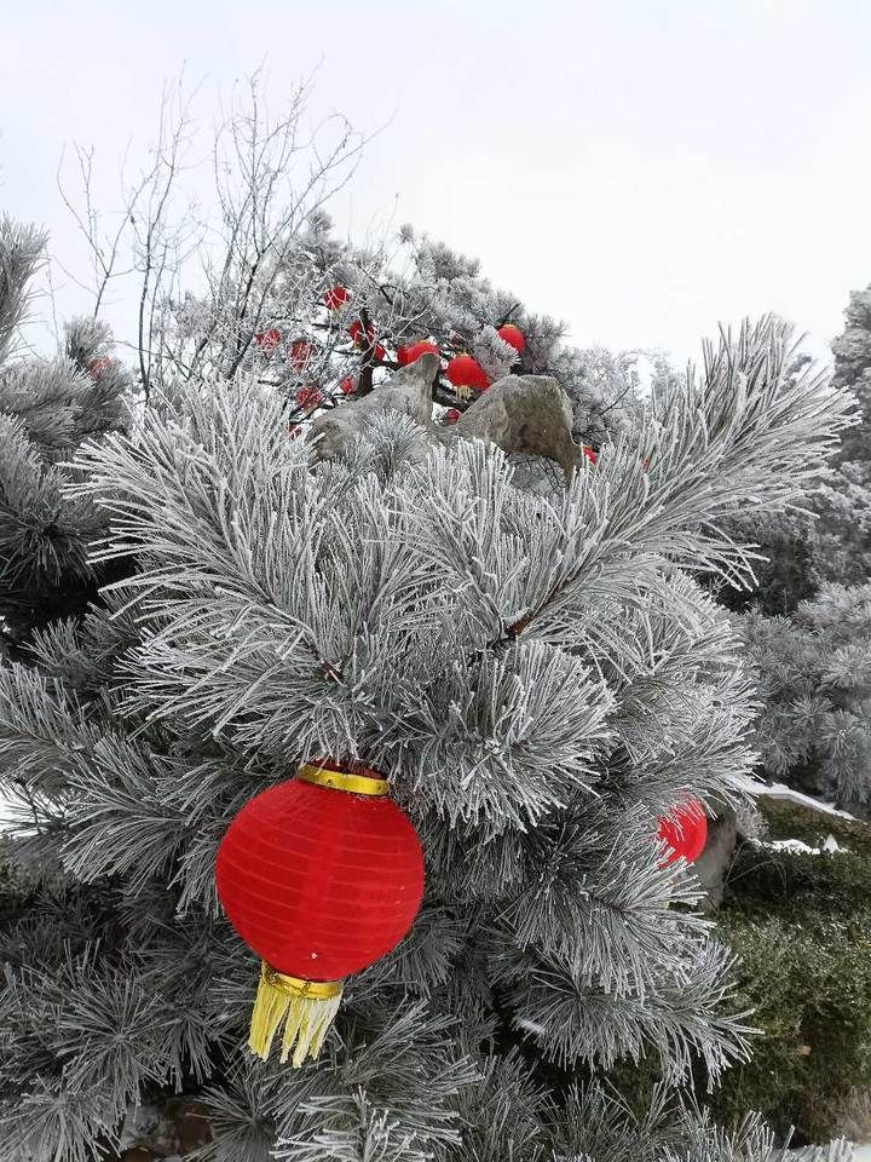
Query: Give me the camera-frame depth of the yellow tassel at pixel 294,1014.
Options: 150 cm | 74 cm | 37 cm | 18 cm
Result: 74 cm
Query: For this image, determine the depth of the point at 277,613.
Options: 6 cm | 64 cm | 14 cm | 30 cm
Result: 64 cm
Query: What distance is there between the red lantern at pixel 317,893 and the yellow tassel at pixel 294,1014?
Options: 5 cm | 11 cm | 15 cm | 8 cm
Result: 11 cm
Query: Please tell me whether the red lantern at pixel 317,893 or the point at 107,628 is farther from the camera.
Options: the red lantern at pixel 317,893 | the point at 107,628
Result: the point at 107,628
